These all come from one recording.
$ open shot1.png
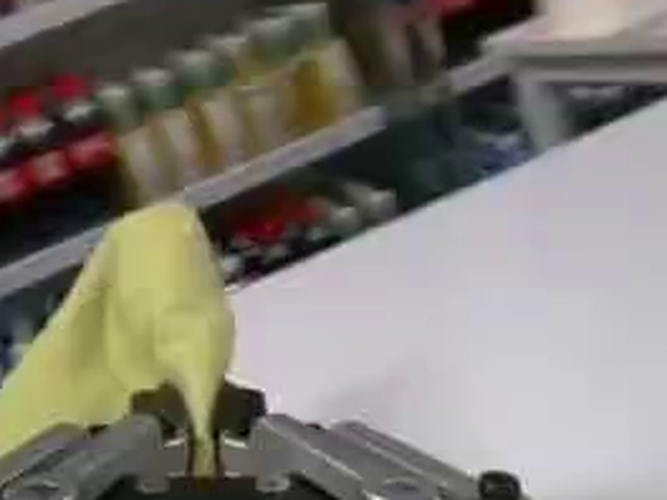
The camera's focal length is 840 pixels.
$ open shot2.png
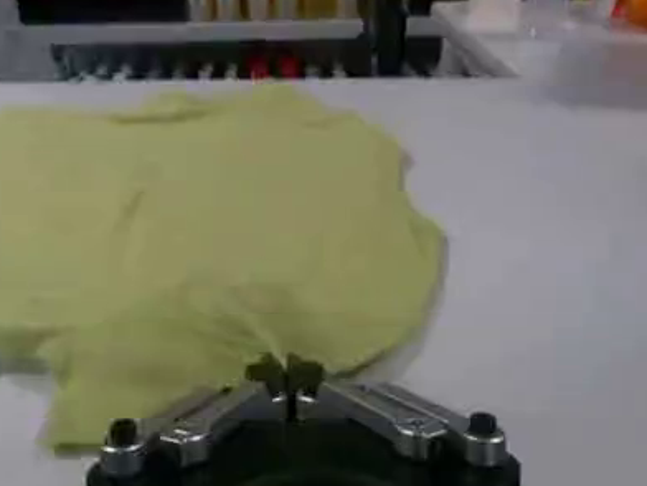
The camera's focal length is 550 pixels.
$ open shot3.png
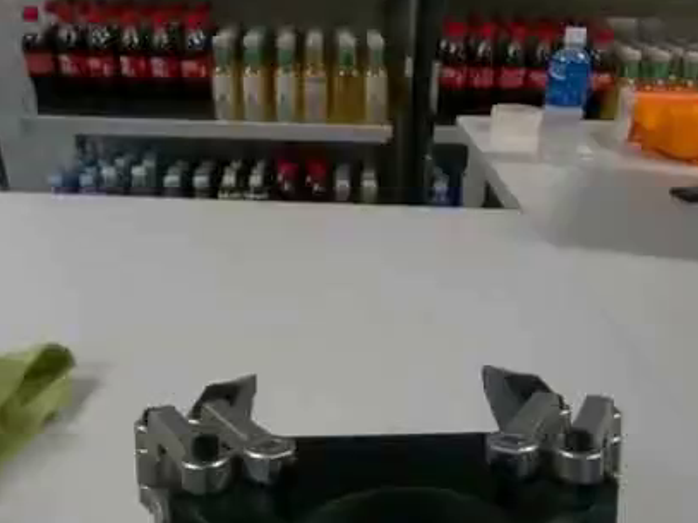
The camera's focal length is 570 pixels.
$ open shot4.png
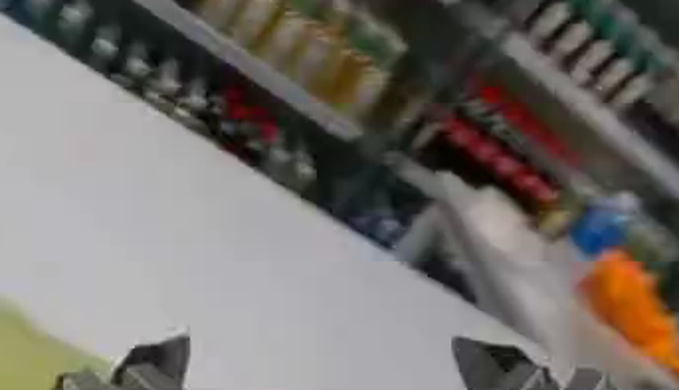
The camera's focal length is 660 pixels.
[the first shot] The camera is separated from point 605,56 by 1.2 m.
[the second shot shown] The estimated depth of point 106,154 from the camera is 0.5 m.
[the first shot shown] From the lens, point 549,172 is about 0.7 m away.
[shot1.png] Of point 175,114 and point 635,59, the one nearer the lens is point 635,59.
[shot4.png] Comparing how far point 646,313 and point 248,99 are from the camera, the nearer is point 646,313.
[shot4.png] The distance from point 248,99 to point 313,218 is 0.8 m.
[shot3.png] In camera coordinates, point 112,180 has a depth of 1.4 m.
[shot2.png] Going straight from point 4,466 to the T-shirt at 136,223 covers 0.2 m.
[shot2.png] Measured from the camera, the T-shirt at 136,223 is 0.4 m away.
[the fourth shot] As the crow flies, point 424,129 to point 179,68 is 0.6 m.
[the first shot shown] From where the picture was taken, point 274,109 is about 1.4 m away.
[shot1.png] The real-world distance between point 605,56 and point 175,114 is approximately 0.6 m.
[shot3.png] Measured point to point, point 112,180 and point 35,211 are 0.8 m apart.
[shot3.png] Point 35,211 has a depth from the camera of 0.7 m.
